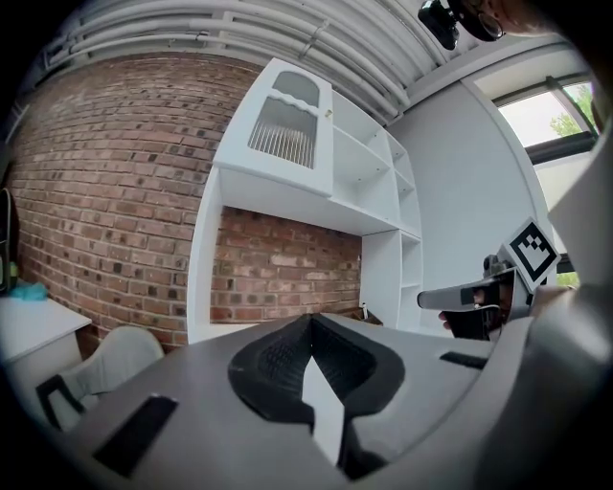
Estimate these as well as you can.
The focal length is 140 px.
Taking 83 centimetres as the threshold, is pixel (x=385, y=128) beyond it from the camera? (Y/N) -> Y
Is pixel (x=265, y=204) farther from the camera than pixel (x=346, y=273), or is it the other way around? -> pixel (x=346, y=273)
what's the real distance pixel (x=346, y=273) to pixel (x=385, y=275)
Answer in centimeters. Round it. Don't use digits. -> twenty-three centimetres
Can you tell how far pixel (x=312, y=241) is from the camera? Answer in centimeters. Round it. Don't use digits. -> seventy-one centimetres
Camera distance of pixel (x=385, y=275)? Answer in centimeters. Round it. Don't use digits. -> sixty-one centimetres
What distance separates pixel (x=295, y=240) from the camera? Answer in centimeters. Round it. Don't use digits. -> sixty-seven centimetres
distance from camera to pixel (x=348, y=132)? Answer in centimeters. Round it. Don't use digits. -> seventy-six centimetres
